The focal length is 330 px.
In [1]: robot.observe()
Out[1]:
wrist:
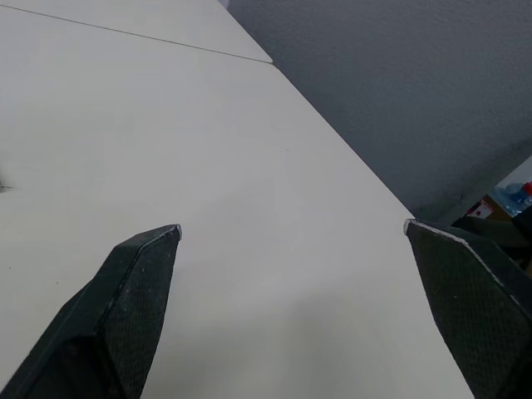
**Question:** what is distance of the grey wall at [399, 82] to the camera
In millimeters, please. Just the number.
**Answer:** 515

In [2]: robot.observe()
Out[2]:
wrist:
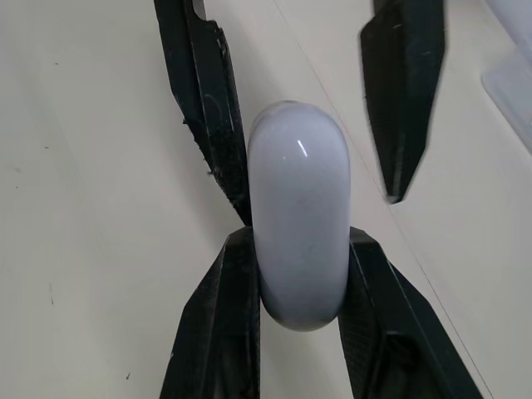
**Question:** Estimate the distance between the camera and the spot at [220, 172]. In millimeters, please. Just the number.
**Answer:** 91

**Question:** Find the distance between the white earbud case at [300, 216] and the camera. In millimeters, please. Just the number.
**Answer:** 65

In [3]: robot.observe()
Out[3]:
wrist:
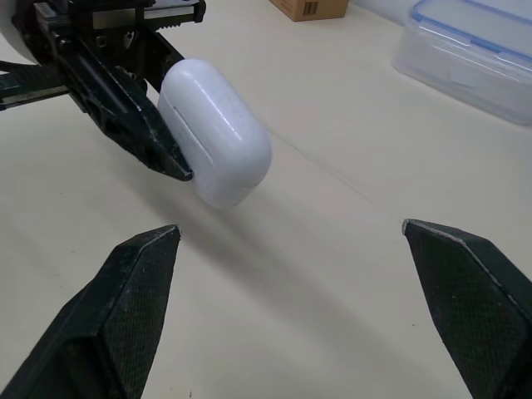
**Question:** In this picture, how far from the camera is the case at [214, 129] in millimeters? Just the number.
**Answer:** 117

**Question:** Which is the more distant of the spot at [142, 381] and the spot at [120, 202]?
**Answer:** spot at [120, 202]

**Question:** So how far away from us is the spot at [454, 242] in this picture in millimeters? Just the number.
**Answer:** 77

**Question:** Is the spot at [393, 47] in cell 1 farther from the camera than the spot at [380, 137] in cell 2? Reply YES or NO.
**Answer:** YES

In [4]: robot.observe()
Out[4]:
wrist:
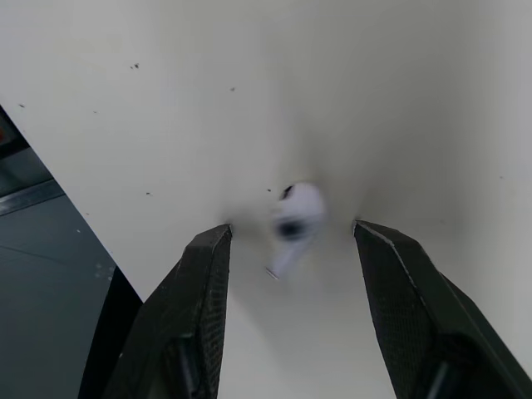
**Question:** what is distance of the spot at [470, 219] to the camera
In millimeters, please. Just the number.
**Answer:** 98

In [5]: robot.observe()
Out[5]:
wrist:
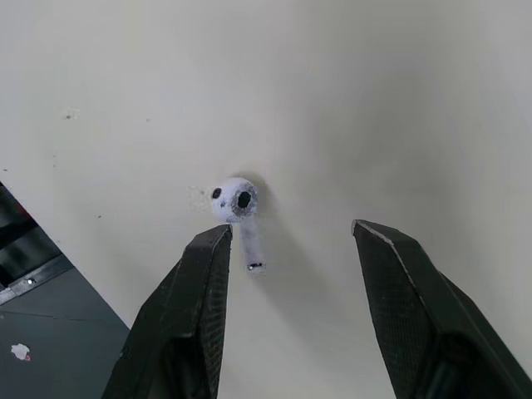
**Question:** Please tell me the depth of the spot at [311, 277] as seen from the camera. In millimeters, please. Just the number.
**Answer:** 119

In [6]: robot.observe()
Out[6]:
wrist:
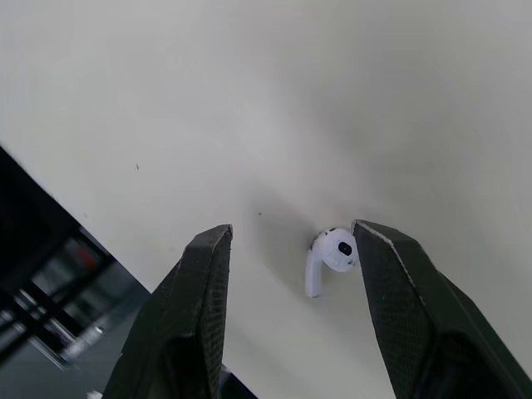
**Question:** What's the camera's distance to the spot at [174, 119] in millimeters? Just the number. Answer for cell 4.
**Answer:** 90

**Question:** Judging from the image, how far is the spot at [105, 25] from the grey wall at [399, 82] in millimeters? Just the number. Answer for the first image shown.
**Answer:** 420

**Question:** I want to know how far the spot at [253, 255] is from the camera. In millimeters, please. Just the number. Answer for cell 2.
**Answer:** 73

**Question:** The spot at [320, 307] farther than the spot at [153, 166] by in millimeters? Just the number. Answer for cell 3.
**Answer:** 89

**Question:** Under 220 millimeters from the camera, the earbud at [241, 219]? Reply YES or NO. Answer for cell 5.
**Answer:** YES

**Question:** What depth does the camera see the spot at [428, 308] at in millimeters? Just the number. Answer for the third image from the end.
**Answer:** 61

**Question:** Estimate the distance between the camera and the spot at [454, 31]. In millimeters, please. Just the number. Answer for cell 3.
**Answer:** 415

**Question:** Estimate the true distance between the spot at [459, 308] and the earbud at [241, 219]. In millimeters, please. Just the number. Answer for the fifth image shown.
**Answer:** 70

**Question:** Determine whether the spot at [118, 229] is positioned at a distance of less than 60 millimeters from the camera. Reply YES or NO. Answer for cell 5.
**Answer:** NO

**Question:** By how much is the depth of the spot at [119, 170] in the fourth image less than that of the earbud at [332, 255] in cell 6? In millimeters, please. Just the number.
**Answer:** 21

